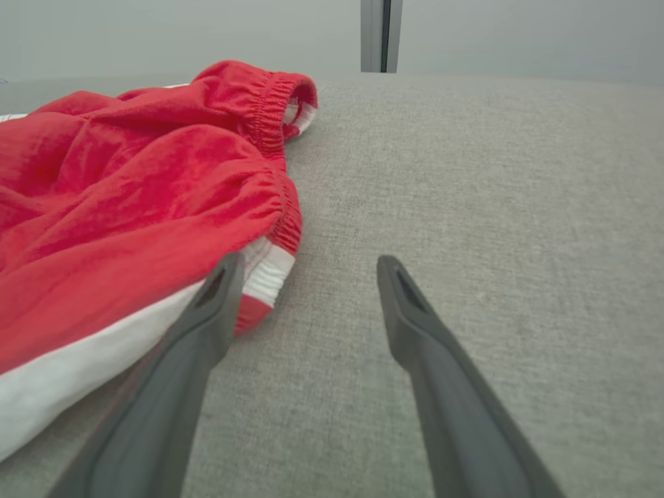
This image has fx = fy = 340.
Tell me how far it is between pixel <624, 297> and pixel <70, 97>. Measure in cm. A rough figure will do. ~34 cm
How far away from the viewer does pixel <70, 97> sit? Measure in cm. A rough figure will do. ~23 cm
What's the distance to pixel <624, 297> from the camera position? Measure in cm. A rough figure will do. ~13 cm
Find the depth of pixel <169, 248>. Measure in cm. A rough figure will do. ~11 cm
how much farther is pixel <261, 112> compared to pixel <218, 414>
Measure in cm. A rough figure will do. ~6 cm
